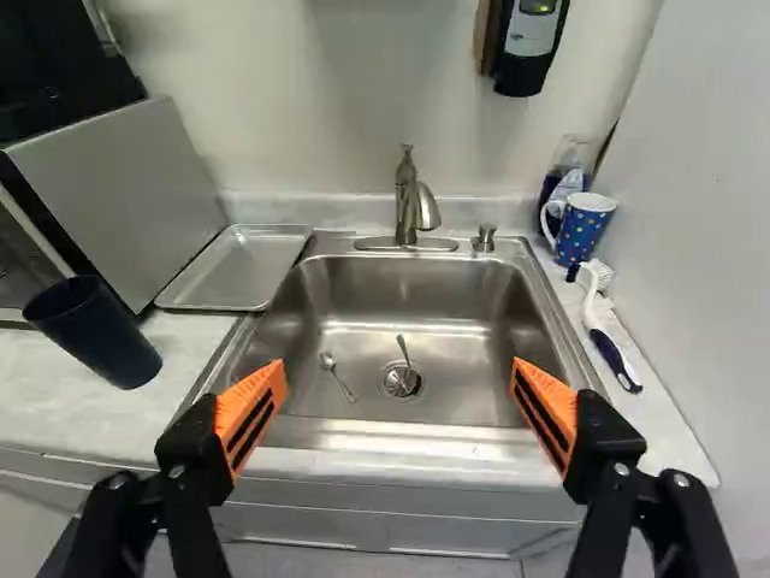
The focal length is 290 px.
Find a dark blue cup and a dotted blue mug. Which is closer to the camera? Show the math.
Dark blue cup: at (94, 332), depth ≈ 36.1 cm
Dotted blue mug: at (586, 229), depth ≈ 56.1 cm
Depths: 36.1 < 56.1
Closer: dark blue cup
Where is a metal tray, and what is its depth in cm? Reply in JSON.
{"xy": [242, 267], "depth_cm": 65.5}
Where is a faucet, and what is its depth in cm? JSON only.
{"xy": [416, 211], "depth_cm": 46.3}
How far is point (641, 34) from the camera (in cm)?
48.6
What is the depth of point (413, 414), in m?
0.62
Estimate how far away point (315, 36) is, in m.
0.53
